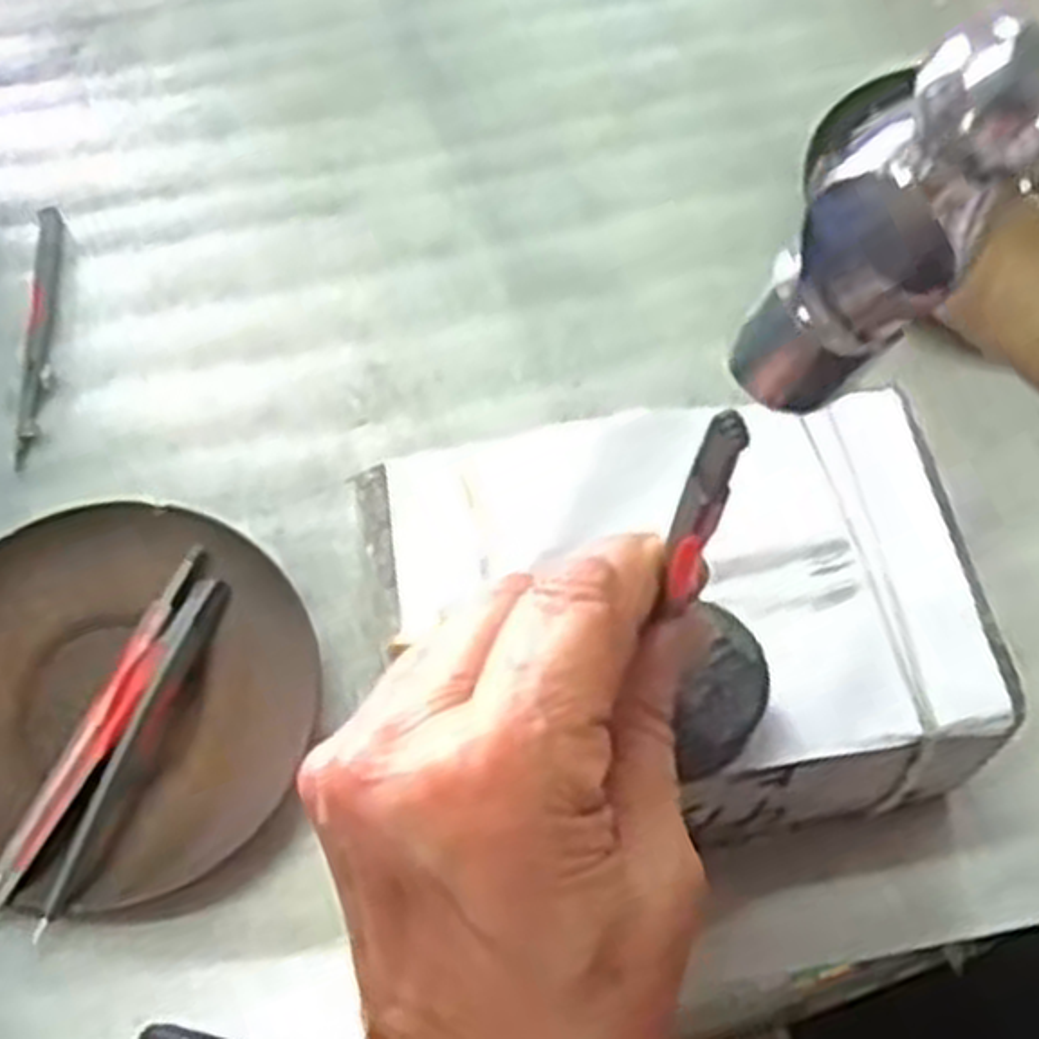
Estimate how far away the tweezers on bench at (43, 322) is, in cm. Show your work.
Endpoints: (48, 206), (23, 465)
Actual span ≈ 8.6 cm
Apparent span = √((48 − 23)² + (465 − 206)²) = 260 px
Focal length ≈ 1350 px
Distance = focal length × actual span ÷ apparent span = 1350 × 8.6 ÷ 260 = 44.7 cm
